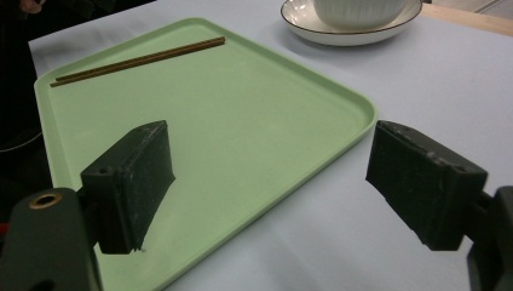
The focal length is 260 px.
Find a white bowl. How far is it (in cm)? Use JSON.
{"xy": [358, 15], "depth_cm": 31.7}
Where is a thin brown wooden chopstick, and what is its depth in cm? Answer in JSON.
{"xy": [142, 61], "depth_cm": 37.4}
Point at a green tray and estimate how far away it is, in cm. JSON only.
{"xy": [266, 120], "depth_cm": 25.9}
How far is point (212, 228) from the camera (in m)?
0.188
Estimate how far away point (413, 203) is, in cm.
8.4
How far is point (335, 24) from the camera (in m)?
0.342
